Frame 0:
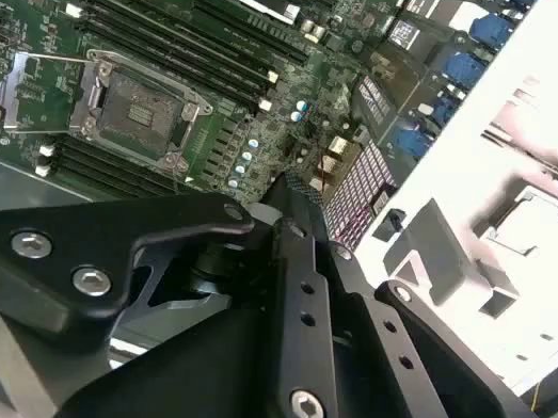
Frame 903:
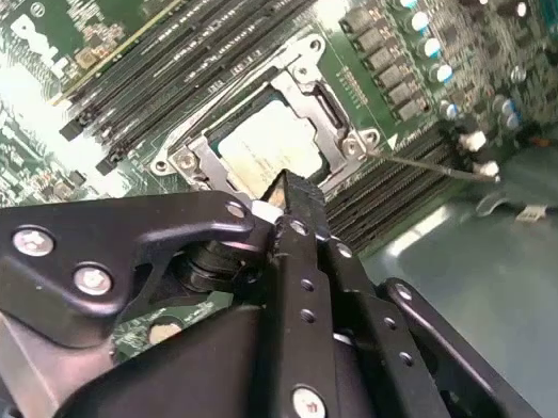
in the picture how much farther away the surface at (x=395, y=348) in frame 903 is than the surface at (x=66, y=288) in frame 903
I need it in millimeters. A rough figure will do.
23 mm
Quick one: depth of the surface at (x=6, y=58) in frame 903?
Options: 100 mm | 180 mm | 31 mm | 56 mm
180 mm
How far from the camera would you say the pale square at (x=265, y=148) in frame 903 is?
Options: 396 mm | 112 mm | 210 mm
210 mm
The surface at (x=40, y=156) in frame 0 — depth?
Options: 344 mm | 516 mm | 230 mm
344 mm
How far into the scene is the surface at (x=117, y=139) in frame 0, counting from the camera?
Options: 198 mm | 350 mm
350 mm
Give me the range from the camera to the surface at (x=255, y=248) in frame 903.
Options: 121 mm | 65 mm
121 mm
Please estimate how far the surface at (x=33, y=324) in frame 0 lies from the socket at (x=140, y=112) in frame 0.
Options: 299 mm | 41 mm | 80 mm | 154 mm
299 mm
